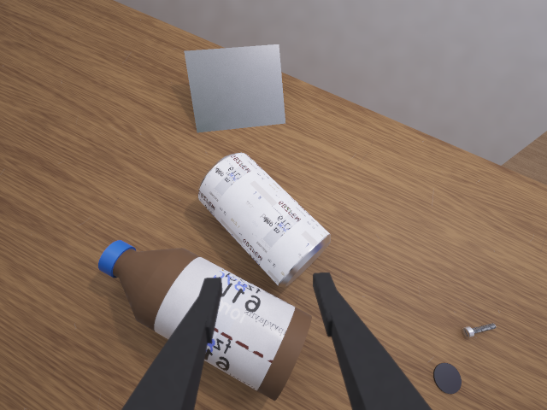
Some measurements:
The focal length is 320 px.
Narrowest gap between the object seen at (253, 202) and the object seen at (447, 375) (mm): 142
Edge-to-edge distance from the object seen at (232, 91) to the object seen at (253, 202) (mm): 72
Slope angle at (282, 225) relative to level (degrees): 4
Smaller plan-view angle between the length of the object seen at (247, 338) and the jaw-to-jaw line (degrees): 29
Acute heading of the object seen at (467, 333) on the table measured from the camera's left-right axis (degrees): 12
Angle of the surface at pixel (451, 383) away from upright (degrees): 90
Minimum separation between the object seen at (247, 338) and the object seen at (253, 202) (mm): 10
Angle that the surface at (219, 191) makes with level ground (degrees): 38
